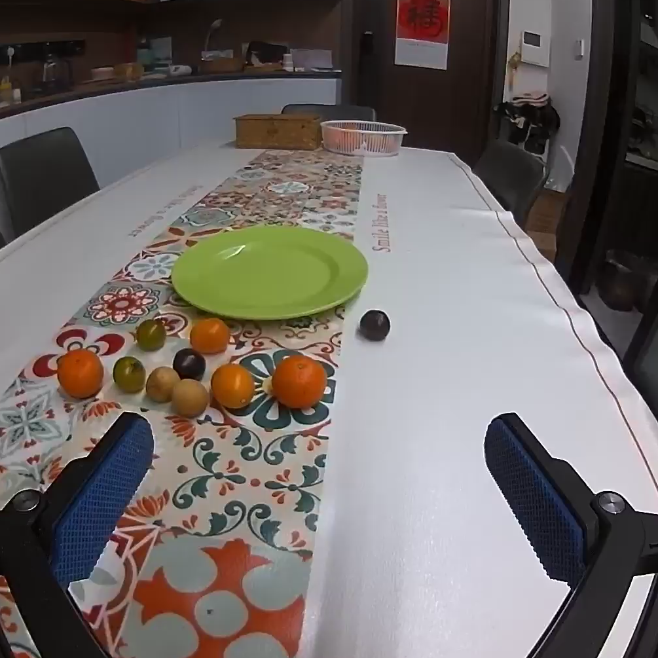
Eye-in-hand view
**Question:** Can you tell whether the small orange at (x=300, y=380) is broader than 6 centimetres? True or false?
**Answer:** false

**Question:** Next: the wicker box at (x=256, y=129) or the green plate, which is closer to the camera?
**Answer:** the green plate

